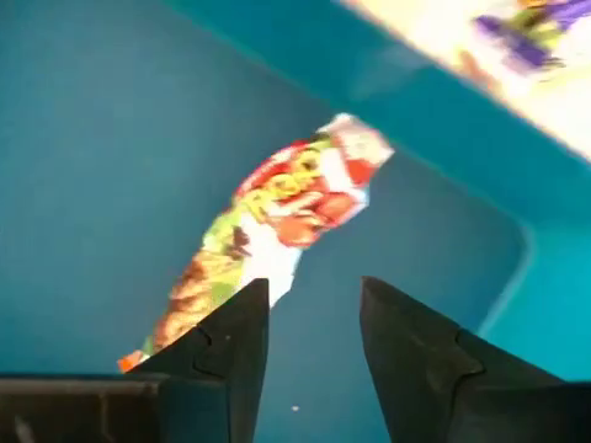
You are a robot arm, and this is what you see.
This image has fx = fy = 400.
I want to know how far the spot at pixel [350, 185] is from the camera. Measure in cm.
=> Judging by eye, the spot at pixel [350, 185] is 14.8 cm from the camera.
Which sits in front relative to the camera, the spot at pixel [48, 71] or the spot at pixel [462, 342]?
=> Of the spot at pixel [48, 71] and the spot at pixel [462, 342], the shallower in depth is the spot at pixel [462, 342].
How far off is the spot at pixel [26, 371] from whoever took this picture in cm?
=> The z-distance from the camera to the spot at pixel [26, 371] is 15.9 cm.
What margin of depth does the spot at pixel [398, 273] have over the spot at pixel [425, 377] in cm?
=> The camera's distance to the spot at pixel [398, 273] is greater than its distance to the spot at pixel [425, 377] by 10.0 cm.
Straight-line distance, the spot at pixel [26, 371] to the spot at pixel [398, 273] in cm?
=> The Euclidean distance from the spot at pixel [26, 371] to the spot at pixel [398, 273] measures 16.1 cm.
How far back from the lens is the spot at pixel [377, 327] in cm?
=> The depth at the spot at pixel [377, 327] is 9.2 cm.
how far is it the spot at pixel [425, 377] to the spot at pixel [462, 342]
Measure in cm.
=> The distance separating the spot at pixel [425, 377] and the spot at pixel [462, 342] is roughly 0.9 cm.
